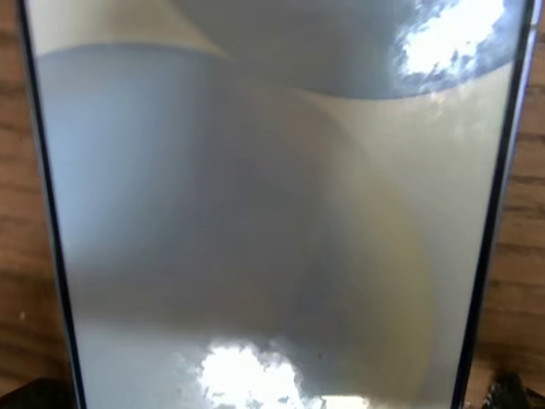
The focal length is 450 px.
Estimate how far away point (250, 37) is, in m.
0.069
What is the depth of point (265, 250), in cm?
8.2
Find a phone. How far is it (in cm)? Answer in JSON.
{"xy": [275, 135], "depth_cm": 7.4}
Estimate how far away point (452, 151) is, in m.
0.075
